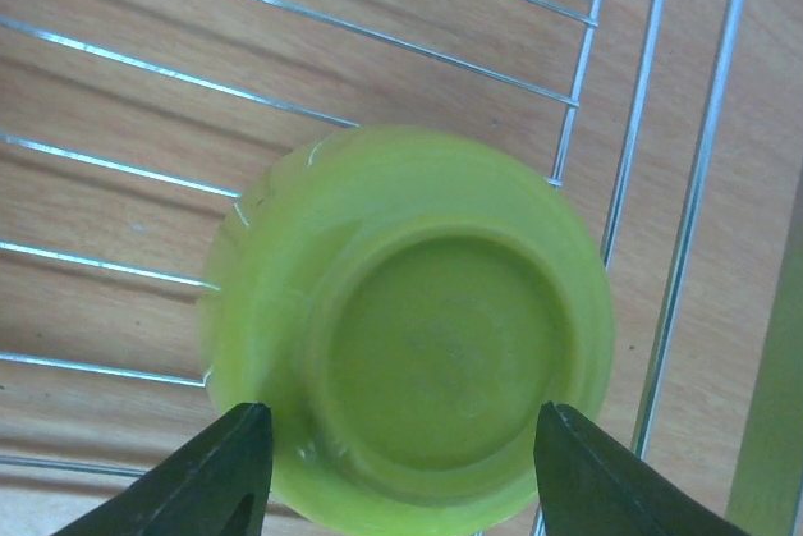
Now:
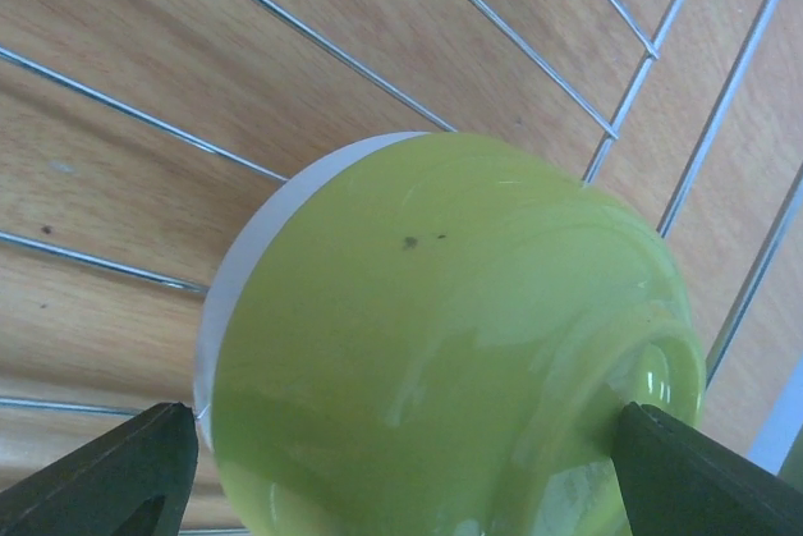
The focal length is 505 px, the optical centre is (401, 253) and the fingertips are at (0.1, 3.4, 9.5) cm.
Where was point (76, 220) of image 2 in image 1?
[150, 261]
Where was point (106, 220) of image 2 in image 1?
[168, 259]
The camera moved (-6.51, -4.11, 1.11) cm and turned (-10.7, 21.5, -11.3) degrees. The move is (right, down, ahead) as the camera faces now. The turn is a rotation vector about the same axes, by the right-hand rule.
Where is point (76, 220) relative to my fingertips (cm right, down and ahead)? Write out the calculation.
Match in image 1: (150, 261)
Lens distortion: small
Without the rotation = (150, 261) rotated by (10.7, -21.5, 11.3) degrees = (-155, 59)
Disparity in x = -155 - 76 = -231 px
Pixels from centre = -155 - 401 = -556 px
Depth = (focal length * move right - pixels from centre * move ahead) / disparity = (505 * (-6.51) - (-556) * 1.11) / (-231) = (-3287.55 - (-617.16)) / (-231) = -2670.39 / (-231) = 11.6 cm
Right of the camera = (x - centre x) * depth / focal length = (76 - 401) * 11.6 / 505 = -7.5 cm
Down from the camera = (y - centre y) * depth / focal length = (220 - 253) * 11.6 / 505 = -0.8 cm
Offset = (right, down, depth) - fingertips = (-7.5, -0.8, 11.6) - (0.1, 3.4, 9.5) = (-7.6, -4.2, 2.1) cm
Between the fingers? no
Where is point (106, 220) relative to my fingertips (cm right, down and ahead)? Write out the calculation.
Match in image 1: (168, 259)
Lens distortion: small
Without the rotation = (168, 259) rotated by (10.7, -21.5, 11.3) degrees = (-123, 64)
Disparity in x = -123 - 106 = -229 px
Pixels from centre = -123 - 401 = -524 px
Depth = (focal length * move right - pixels from centre * move ahead) / disparity = (505 * (-6.51) - (-524) * 1.11) / (-229) = (-3287.55 - (-581.64)) / (-229) = -2705.91 / (-229) = 11.8 cm
Right of the camera = (x - centre x) * depth / focal length = (106 - 401) * 11.8 / 505 = -6.9 cm
Down from the camera = (y - centre y) * depth / focal length = (220 - 253) * 11.8 / 505 = -0.8 cm
Offset = (right, down, depth) - fingertips = (-6.9, -0.8, 11.8) - (0.1, 3.4, 9.5) = (-7.0, -4.2, 2.3) cm
Between the fingers? no
